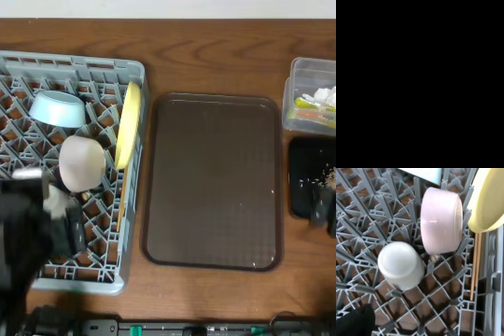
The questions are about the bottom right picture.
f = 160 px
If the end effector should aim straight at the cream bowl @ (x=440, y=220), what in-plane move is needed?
left: 3 mm; up: 16 mm
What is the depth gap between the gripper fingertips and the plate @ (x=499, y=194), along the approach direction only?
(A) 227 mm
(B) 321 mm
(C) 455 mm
A
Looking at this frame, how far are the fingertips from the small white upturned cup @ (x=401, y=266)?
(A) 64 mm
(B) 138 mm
B
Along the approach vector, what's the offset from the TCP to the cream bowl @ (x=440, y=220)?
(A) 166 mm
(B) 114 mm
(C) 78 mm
A
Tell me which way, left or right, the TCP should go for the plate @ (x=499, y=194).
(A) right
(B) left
A
